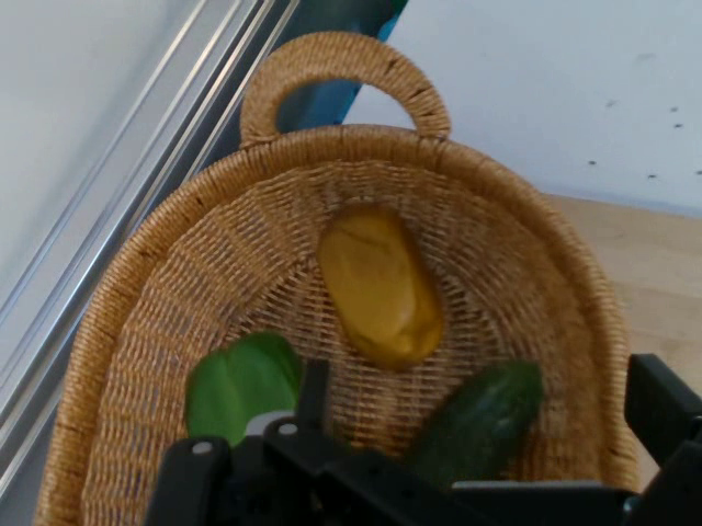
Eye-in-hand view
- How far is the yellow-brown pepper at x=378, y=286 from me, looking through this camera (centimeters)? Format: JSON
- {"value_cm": 32.4}
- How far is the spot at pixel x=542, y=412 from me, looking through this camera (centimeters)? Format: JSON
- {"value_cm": 32.2}
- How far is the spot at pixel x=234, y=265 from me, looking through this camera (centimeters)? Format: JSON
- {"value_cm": 39.0}
